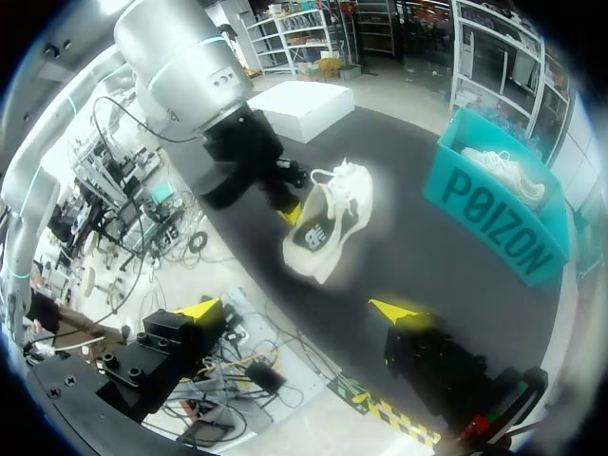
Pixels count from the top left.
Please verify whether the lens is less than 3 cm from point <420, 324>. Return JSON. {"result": false}
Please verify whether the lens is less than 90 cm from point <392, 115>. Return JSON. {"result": false}
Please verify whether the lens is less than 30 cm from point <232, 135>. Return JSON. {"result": true}
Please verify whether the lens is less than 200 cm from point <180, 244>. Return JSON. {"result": true}
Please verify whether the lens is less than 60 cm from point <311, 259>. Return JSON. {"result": true}
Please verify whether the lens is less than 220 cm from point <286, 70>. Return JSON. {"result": false}
